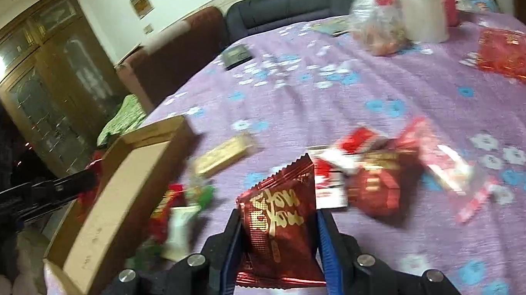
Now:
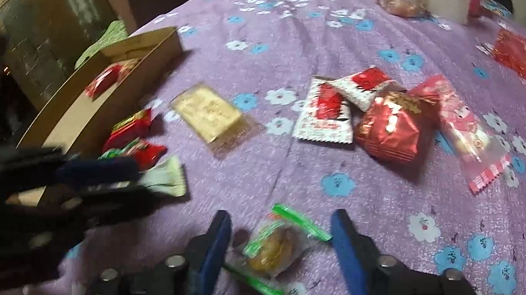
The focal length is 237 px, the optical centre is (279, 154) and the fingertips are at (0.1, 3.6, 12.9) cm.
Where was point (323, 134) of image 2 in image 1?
[319, 202]
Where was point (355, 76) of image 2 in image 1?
[342, 143]
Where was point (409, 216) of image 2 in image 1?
[399, 259]
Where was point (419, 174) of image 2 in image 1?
[405, 219]
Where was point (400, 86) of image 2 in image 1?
[386, 139]
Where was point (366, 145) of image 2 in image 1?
[357, 205]
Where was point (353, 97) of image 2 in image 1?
[342, 164]
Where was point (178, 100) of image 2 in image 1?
[200, 186]
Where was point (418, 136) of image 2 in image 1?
[399, 190]
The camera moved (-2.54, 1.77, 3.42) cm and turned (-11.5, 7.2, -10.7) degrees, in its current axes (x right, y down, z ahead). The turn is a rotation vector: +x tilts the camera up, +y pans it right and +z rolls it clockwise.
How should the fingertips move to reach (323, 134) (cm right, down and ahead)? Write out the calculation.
In image 1: (319, 202)
Lens distortion: small
Without the rotation = (319, 202) rotated by (11.5, -7.2, 10.7) degrees = (283, 157)
Disparity in x = 283 - 323 = -40 px
Pixels from centre = 283 - 279 = 4 px
Depth = (focal length * move right - pixels from centre * move ahead) / disparity = (237 * (-2.54) - 4 * 3.42) / (-40) = (-601.98 - 13.68) / (-40) = -615.66 / (-40) = 15.4 cm
Right of the camera = (x - centre x) * depth / focal length = (323 - 279) * 15.4 / 237 = 2.9 cm
Down from the camera = (y - centre y) * depth / focal length = (134 - 154) * 15.4 / 237 = -1.3 cm
Offset = (right, down, depth) - fingertips = (2.9, -1.3, 15.4) - (0.1, 3.6, 12.9) = (2.8, -4.9, 2.5) cm
Is that point where the fingertips would close? no
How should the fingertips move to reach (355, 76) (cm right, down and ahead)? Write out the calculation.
In image 1: (342, 143)
Lens distortion: too large to triangulate
Estimated depth ≈ 16.9 cm
Right of the camera ≈ 5.9 cm
Down from the camera ≈ -6.0 cm
Offset = (right, down, depth) - fingertips = (5.9, -6.0, 16.9) - (0.1, 3.6, 12.9) = (5.8, -9.6, 4.0) cm
Is that point where the fingertips would close? no
